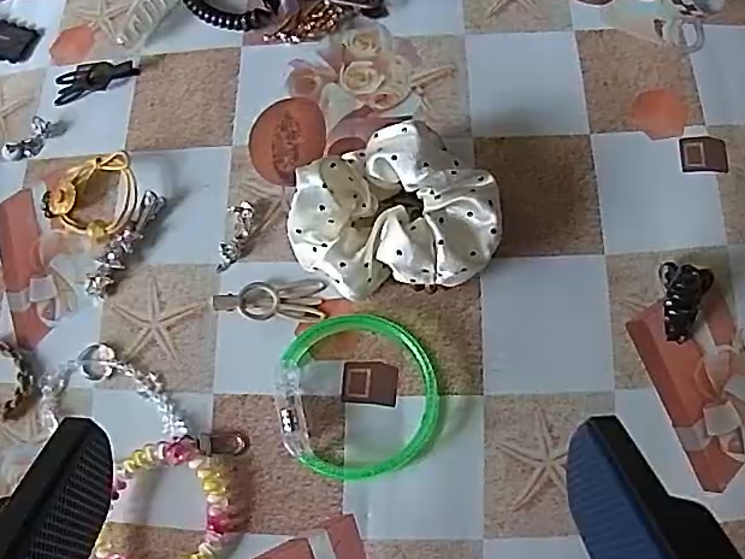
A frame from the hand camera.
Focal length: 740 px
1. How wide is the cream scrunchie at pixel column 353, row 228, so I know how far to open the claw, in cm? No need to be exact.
9 cm.
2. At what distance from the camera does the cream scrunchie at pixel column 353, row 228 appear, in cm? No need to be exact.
34 cm.
